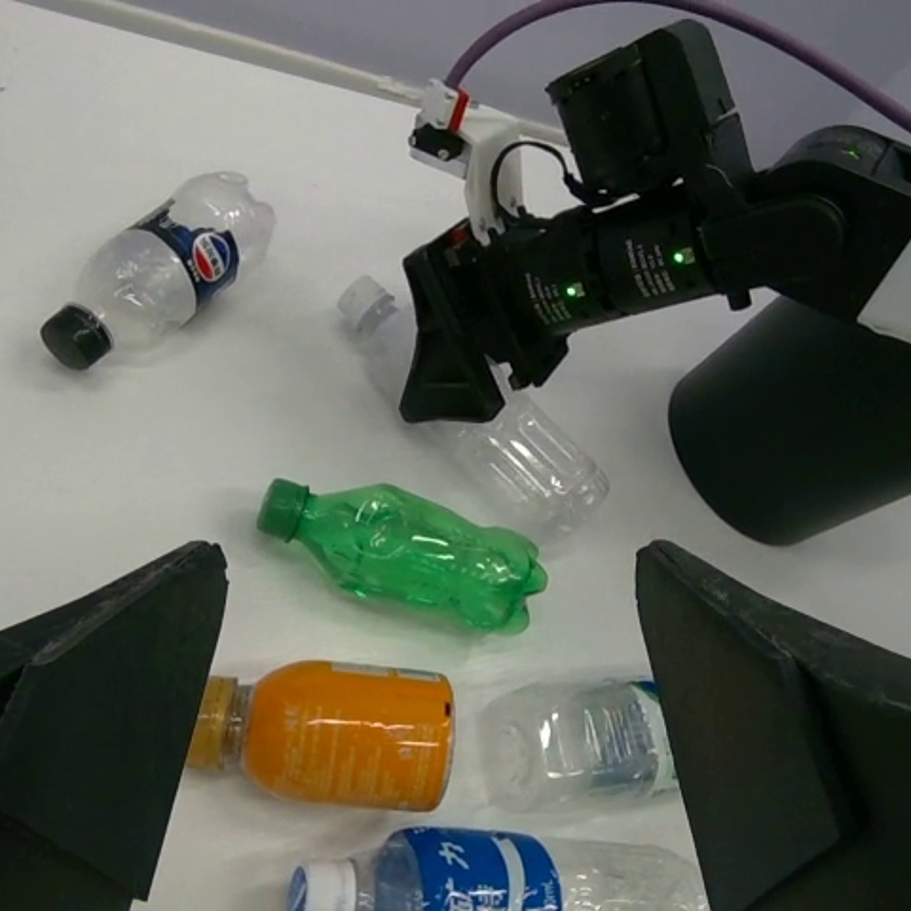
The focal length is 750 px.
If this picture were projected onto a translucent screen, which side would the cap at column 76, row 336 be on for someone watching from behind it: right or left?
right
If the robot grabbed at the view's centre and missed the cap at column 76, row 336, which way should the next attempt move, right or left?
left
